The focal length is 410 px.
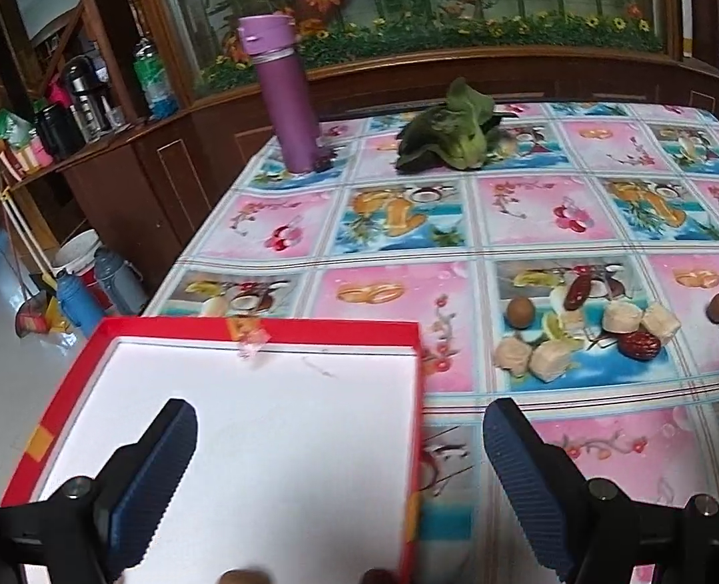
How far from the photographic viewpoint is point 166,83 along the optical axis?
1.212 meters

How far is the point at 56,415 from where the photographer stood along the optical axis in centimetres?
23.8

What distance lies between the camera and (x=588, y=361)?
240 mm

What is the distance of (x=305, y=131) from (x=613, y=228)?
386 millimetres

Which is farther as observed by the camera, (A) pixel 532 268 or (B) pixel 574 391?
(A) pixel 532 268

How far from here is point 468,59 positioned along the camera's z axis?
1.099m

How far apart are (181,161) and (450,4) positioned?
1.103 meters

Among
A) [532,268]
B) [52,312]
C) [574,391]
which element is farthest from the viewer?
[52,312]

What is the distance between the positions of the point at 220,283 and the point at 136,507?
0.323 metres

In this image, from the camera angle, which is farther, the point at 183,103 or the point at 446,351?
the point at 183,103

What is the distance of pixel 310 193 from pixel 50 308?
200.0 cm

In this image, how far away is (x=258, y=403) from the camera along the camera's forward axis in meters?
0.257

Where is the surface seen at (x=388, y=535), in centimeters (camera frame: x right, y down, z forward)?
(1.6, 12.3, 18.2)

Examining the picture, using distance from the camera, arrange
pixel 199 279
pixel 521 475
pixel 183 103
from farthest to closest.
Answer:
pixel 183 103 > pixel 199 279 > pixel 521 475

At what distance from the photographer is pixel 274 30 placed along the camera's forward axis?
411 millimetres

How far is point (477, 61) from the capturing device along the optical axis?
3.608ft

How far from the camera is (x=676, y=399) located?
0.199 m

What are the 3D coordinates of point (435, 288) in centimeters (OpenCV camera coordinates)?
(6.0, -0.3, 32.0)

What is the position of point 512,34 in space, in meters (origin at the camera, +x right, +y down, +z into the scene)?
(0.510, -0.835, 1.077)

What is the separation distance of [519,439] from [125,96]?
5.465 feet

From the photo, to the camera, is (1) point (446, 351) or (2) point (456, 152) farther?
(2) point (456, 152)

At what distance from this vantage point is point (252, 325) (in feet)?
0.900

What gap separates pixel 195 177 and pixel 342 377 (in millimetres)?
1409
